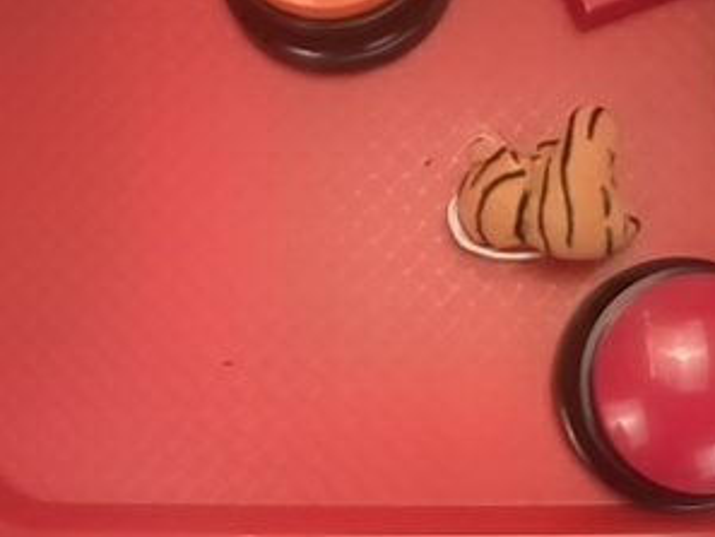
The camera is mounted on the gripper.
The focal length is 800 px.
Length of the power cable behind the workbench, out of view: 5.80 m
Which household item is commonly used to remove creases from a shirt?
A clothes iron
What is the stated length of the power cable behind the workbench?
5.80 m
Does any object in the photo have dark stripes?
Yes, one does.
Which sits closer to the camera, the red tray at (x=186, y=345) or the striped tiger toy at (x=545, y=198), in this frame? Tell me briefly.
The striped tiger toy sits closer.
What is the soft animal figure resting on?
The soft animal figure is resting on a red tray.
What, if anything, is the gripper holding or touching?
Nothing visible
Need the farther of pixel (x=357, y=184) and the red button at (x=696, y=374) from the camera. Tell me briefly.
That's pixel (x=357, y=184).
Pixel (x=294, y=78) further away than pixel (x=583, y=434)? Reply YES or NO.
YES.
How far away from the viewer does pixel (x=376, y=453) sit, in m? Tell me briefly.
It's 0.277 m away.
